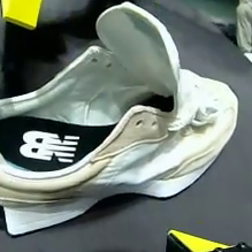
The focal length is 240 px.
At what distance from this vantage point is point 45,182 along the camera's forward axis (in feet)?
0.47

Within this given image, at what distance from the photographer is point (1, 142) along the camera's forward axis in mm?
156

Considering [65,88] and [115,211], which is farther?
[115,211]

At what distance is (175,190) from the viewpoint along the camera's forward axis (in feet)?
0.75

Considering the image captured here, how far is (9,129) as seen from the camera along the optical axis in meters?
0.17

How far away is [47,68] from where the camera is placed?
0.33 m

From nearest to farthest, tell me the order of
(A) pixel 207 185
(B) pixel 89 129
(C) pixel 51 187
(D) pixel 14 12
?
(D) pixel 14 12
(C) pixel 51 187
(B) pixel 89 129
(A) pixel 207 185

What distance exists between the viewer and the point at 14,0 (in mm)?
108

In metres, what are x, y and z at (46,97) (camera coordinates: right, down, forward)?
(-0.064, -0.024, 0.189)

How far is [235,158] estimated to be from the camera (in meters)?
0.28

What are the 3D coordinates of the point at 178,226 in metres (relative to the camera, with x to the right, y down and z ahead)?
(0.054, 0.095, 0.219)

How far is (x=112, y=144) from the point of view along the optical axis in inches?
5.97

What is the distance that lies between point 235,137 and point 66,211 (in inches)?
9.07

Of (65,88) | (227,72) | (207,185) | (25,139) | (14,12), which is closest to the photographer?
(14,12)

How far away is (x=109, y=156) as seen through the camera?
0.15 meters

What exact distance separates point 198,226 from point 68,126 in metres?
0.16

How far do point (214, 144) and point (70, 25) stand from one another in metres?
0.33

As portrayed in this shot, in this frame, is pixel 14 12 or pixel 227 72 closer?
pixel 14 12

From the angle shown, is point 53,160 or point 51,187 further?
point 53,160

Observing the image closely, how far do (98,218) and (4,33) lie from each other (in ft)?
1.20

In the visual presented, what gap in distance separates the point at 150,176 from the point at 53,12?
41.2cm

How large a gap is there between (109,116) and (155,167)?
6.6 centimetres

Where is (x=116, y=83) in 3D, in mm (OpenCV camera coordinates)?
(-8, -37, 211)
